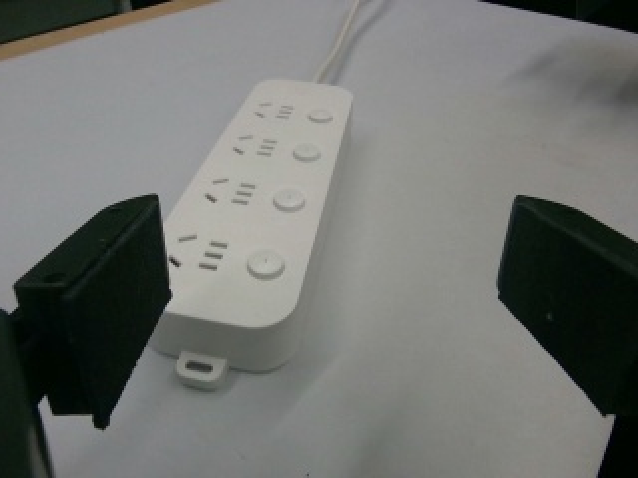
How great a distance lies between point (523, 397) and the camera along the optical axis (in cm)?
17.3

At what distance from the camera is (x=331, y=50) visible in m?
0.43

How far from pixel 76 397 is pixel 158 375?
0.356ft

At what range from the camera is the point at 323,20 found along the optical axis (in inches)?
19.68

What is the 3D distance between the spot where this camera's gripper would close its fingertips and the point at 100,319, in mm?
55

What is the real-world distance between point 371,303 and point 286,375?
0.177ft

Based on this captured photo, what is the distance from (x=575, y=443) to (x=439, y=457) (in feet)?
0.17

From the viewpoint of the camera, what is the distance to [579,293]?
0.268 ft

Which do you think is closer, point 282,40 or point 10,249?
point 10,249

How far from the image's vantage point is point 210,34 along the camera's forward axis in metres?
0.46

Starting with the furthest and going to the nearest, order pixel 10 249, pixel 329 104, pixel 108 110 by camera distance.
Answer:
pixel 108 110 → pixel 329 104 → pixel 10 249

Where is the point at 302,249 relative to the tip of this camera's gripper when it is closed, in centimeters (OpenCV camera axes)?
(-0.8, 0.9, 7.7)

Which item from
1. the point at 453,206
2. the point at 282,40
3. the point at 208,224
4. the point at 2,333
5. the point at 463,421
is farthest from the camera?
the point at 282,40

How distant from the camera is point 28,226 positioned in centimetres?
23.0

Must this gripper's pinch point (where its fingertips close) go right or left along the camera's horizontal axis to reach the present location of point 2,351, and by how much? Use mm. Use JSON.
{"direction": "left", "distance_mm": 46}

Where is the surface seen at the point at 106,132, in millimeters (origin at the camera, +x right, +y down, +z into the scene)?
(-152, -76, 302)

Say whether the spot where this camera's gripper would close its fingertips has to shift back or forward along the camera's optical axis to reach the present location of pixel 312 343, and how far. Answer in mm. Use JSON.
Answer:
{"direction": "forward", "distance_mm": 79}

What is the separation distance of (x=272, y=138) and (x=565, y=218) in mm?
184

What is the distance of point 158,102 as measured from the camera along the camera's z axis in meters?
0.34

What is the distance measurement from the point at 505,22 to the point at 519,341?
0.47 metres

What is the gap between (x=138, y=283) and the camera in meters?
0.09

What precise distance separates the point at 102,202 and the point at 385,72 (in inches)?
10.90

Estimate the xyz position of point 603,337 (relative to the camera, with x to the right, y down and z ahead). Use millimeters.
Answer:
(50, 17, 77)

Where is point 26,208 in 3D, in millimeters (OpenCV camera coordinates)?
(-168, -18, 241)

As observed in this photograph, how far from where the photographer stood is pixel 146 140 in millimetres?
297

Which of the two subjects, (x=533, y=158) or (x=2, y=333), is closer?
(x=2, y=333)

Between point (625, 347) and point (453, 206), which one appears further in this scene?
point (453, 206)
